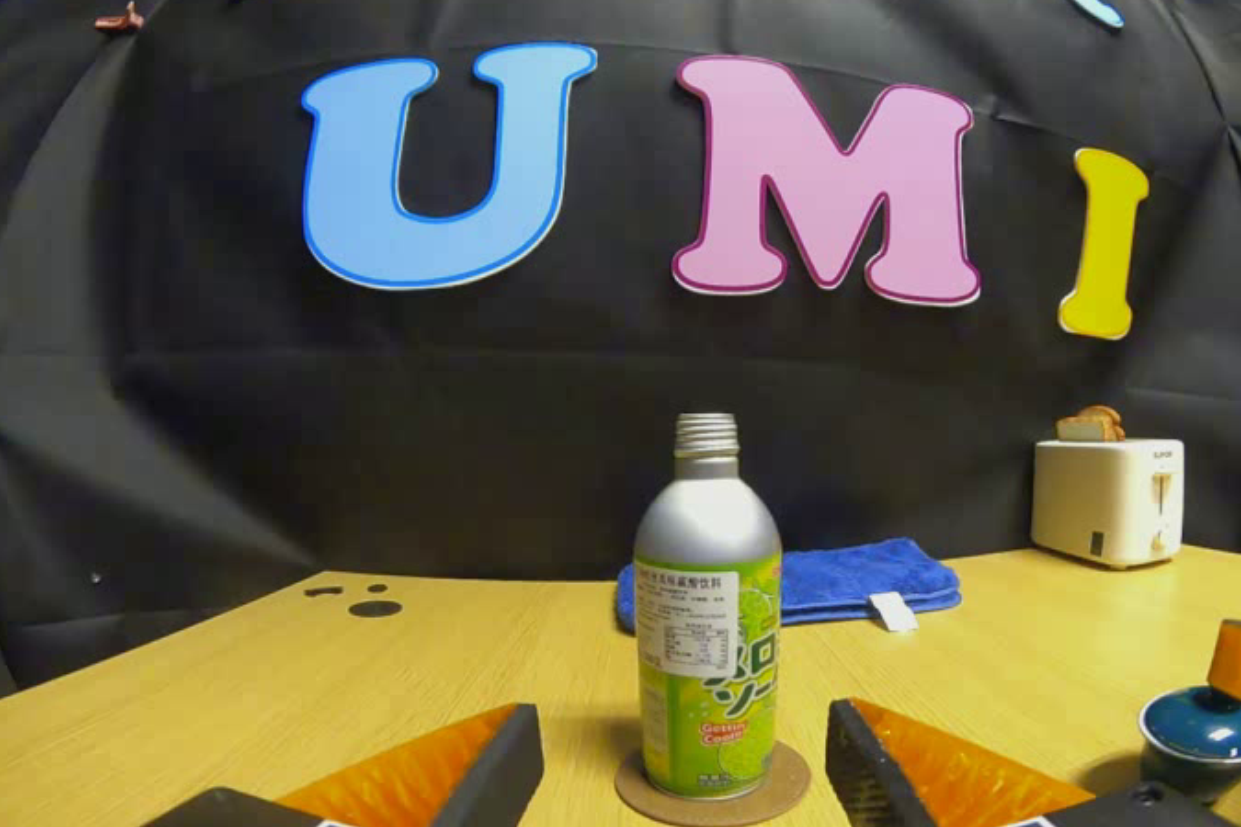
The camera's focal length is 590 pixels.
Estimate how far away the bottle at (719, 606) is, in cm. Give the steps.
Actual span ~ 5.7 cm
Edges: (635, 606), (780, 606)
Apparent span = 780 - 635 = 145 px
Distance = focal length * actual span / apparent span = 590 * 5.7 / 145 = 23.2 cm
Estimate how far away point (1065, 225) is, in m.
0.58
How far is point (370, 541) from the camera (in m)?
0.60
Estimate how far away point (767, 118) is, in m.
0.52
